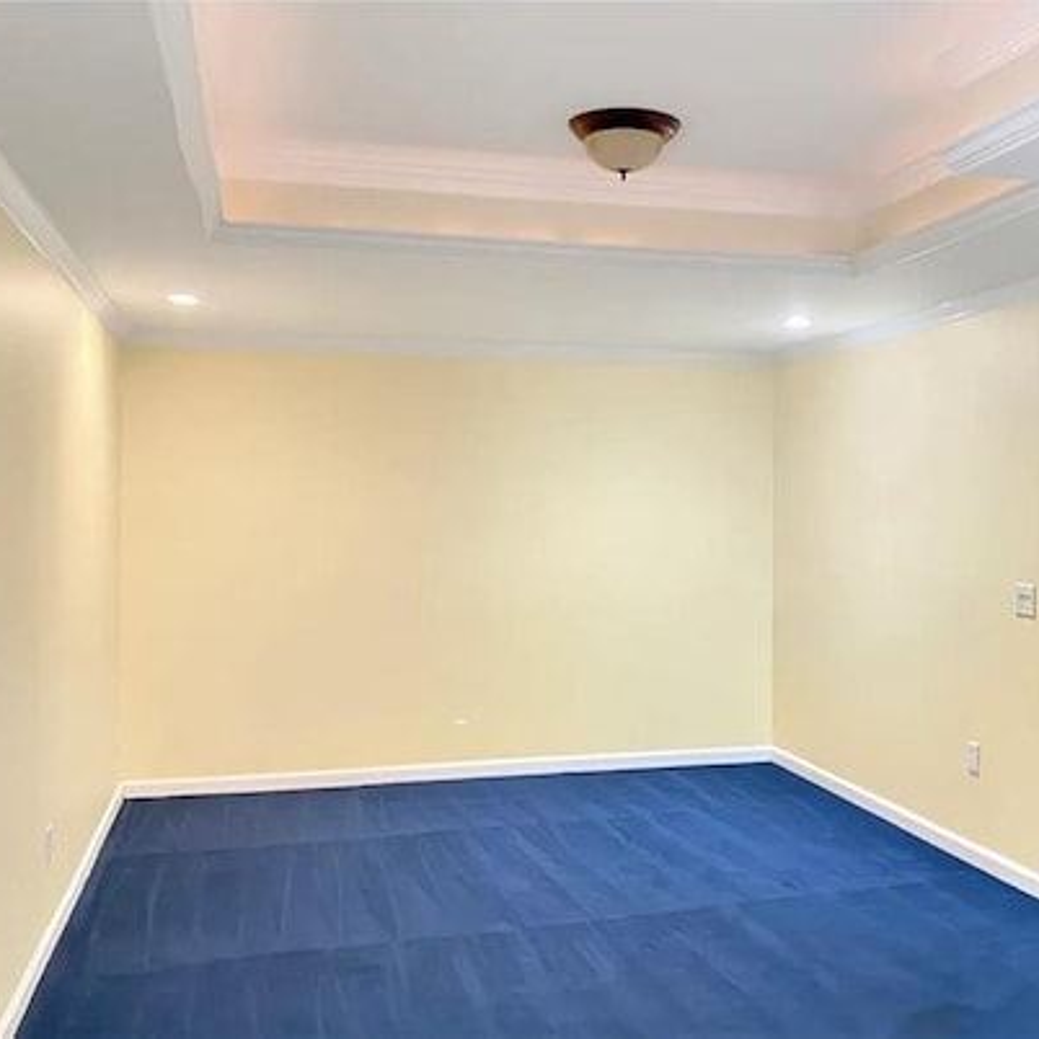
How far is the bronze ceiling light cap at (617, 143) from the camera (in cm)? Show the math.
Edge pixels: (568, 127), (681, 127)
Actual size: about 32.4 cm
Size in the image = 681 - 568 = 113 px
Focal length: about 1180 px
Distance from the camera = focal length * actual size / size in the image = 1180 * 32.4 / 113 = 338.3 cm
